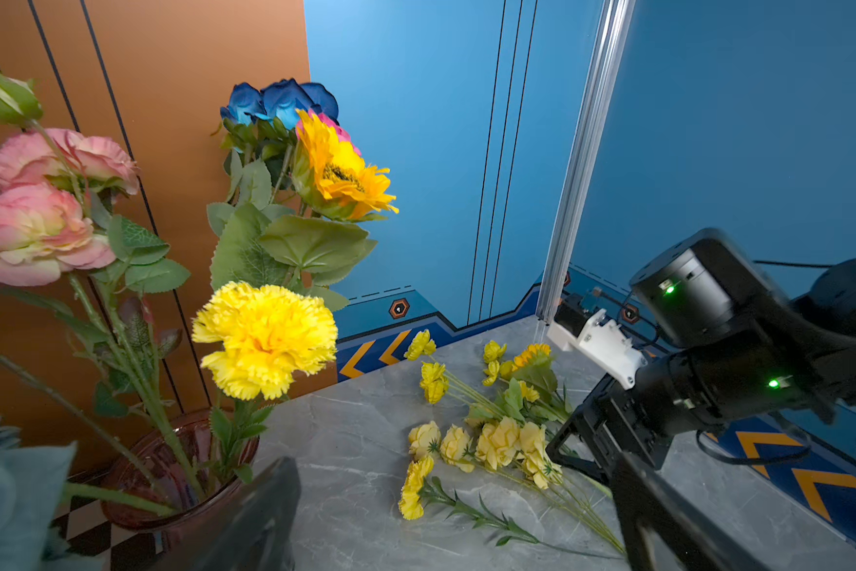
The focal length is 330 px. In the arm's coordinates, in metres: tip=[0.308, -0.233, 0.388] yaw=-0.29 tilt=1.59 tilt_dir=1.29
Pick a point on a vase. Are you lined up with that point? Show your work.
Vase: at (152, 456)
Where the gripper would land if lowered straight down: below the image
Error right in the image ≈ -0.231 m
Error up in the image ≈ 0.120 m
Image right, in the arm's axes = (cos(yaw), sin(yaw)) = (cos(-0.29), sin(-0.29)) = (0.958, -0.286)
Image up, in the arm's axes = (-sin(yaw), cos(yaw)) = (0.286, 0.958)
Move = error right × image right + error up × image up = -0.231 × (0.958, -0.286) + 0.120 × (0.286, 0.958) = (-0.187, 0.181) m
Target = tip + move = (0.308, -0.233) + (-0.187, 0.181) = (0.121, -0.052) m
Length of the move = √((-0.187)² + 0.181²) = 0.260 m
Lined up (within 0.02 m)? 0.260 ≥ 0.02, so no
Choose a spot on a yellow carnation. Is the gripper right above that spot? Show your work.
Yellow carnation: at (263, 340)
Where the gripper would land if lowered straight down: below the image
Error right in the image ≈ -0.101 m
Error up in the image ≈ 0.079 m
Image right, in the arm's axes = (cos(yaw), sin(yaw)) = (cos(-0.29), sin(-0.29)) = (0.958, -0.286)
Image up, in the arm's axes = (-sin(yaw), cos(yaw)) = (0.286, 0.958)
Move = error right × image right + error up × image up = -0.101 × (0.958, -0.286) + 0.079 × (0.286, 0.958) = (-0.074, 0.105) m
Target = tip + move = (0.308, -0.233) + (-0.074, 0.105) = (0.234, -0.128) m
Length of the move = √((-0.074)² + 0.105²) = 0.128 m
Lined up (within 0.02 m)? 0.128 ≥ 0.02, so no
